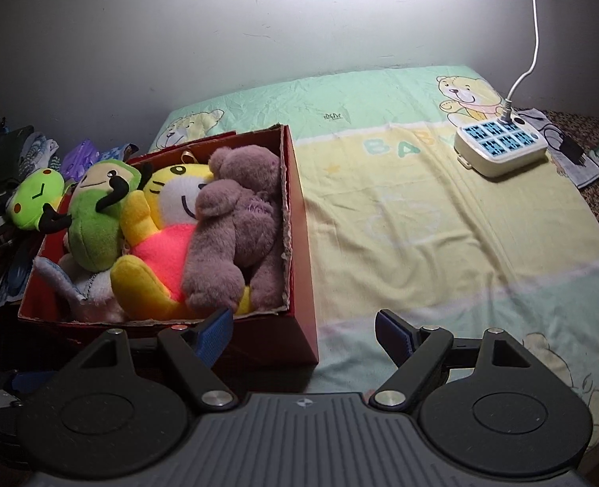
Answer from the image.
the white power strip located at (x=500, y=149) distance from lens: 13.4 inches.
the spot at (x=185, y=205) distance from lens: 9.3 inches.
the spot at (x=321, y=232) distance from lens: 13.8 inches.
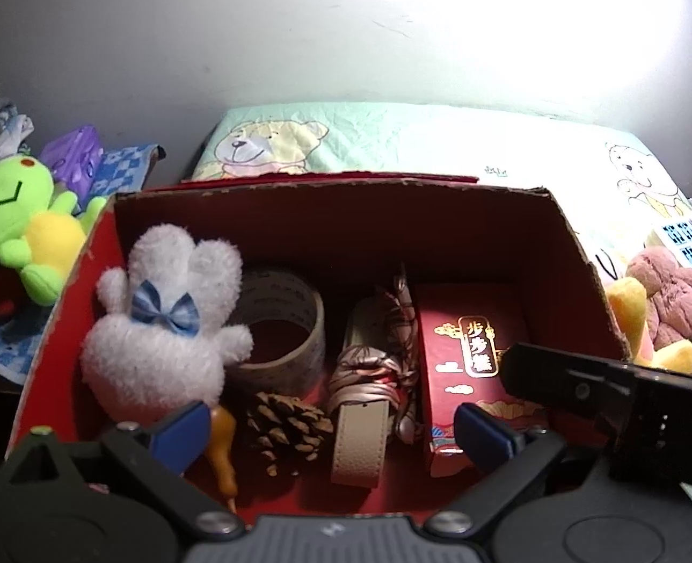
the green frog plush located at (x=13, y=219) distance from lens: 11.6 inches.
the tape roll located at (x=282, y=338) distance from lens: 12.2 inches.
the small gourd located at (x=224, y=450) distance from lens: 8.9 inches.
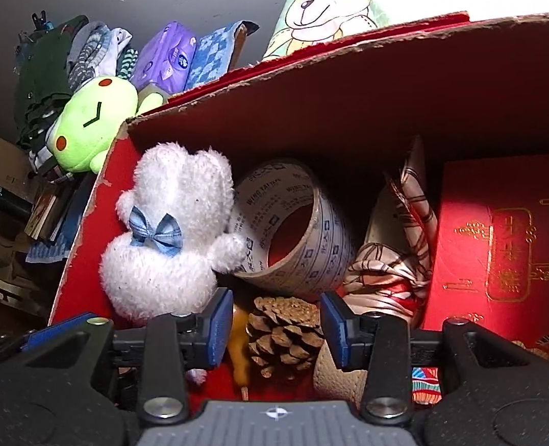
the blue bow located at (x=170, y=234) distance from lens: 8.7 inches.
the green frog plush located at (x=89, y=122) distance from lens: 16.5 inches.
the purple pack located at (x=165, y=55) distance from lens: 20.9 inches.
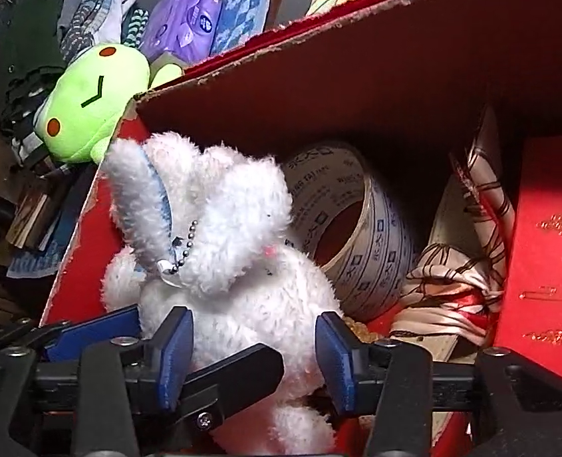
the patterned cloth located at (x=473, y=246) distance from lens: 8.3 inches.
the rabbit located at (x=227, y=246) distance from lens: 6.2 inches.
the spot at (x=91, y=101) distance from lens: 17.9 inches.
